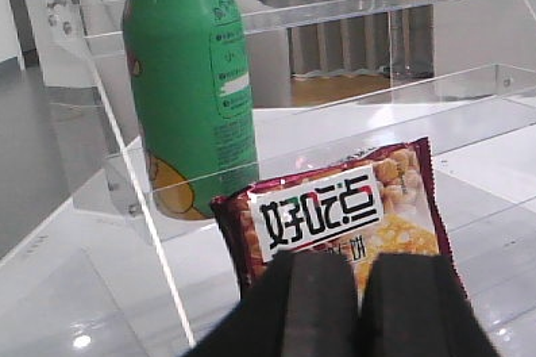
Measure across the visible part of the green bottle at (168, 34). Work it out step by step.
True span: about 6.5 cm
Edge pixels: (124, 41), (243, 24)
Span in pixels = sqrt((243 - 124)^2 + (41 - 24)^2) = 120 px
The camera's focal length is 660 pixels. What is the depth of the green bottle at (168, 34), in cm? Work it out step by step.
Depth = focal length * true span / span in pixels = 660 * 6.5 / 120 = 35.8 cm
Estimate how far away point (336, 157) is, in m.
0.409
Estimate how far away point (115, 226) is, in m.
0.629
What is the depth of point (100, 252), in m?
0.581
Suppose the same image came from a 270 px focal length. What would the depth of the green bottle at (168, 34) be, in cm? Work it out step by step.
Depth = focal length * true span / span in pixels = 270 * 6.5 / 120 = 14.6 cm
